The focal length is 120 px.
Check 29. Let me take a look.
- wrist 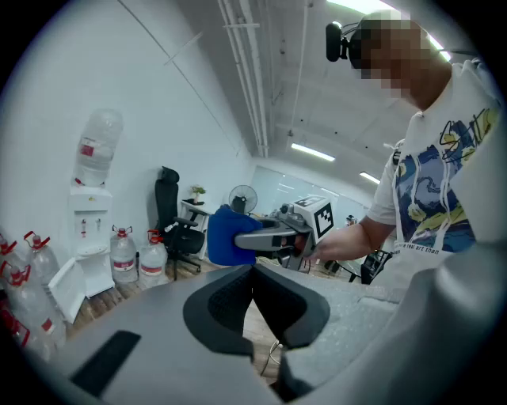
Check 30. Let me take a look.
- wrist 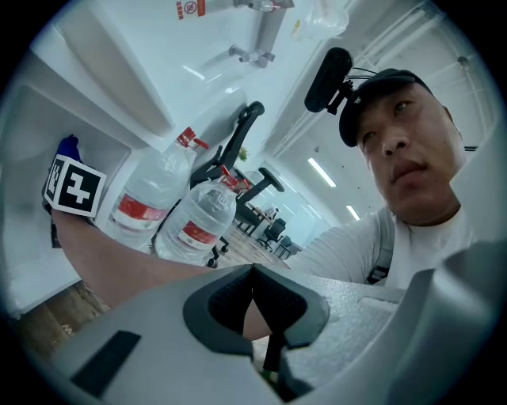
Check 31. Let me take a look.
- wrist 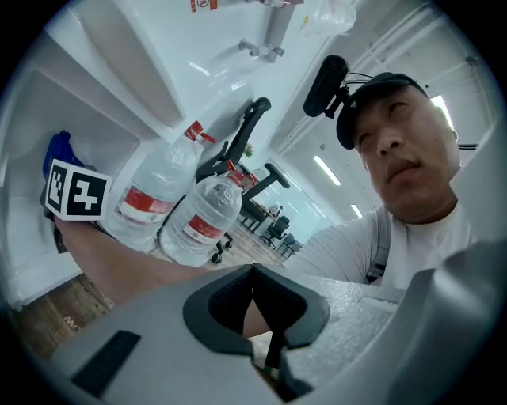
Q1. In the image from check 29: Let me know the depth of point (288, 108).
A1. Point (288, 108) sits about 274 cm away.

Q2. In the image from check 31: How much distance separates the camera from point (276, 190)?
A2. About 440 cm.

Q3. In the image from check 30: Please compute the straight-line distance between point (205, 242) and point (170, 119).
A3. Roughly 48 cm.

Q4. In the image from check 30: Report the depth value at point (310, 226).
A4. I'd say 460 cm.

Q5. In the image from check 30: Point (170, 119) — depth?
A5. It's roughly 13 cm from the lens.

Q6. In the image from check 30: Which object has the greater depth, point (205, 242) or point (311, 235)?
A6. Point (311, 235) sits farther back.

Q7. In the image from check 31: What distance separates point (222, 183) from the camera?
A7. Depth: 50 cm.

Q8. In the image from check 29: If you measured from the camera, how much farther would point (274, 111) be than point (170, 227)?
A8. Depth difference is 153 cm.

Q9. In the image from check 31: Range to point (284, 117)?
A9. Looks like 295 cm.

